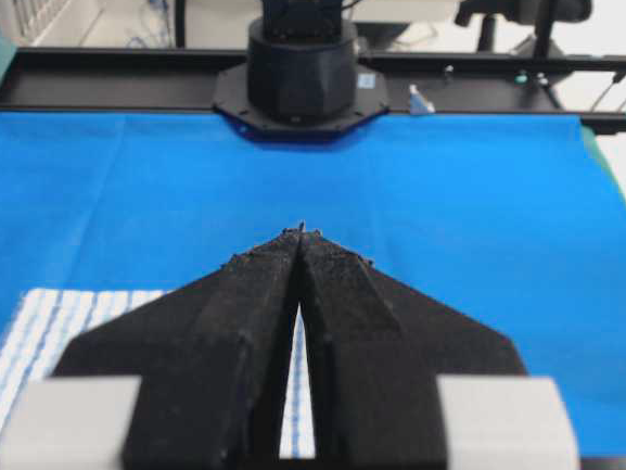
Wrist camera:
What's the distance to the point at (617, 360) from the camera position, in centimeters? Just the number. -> 45.7
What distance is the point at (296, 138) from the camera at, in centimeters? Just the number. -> 67.8
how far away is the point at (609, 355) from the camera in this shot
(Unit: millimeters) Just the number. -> 460
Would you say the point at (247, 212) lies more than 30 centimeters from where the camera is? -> yes
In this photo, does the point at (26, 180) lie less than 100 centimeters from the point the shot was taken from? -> yes
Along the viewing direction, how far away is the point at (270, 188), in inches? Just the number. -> 24.3
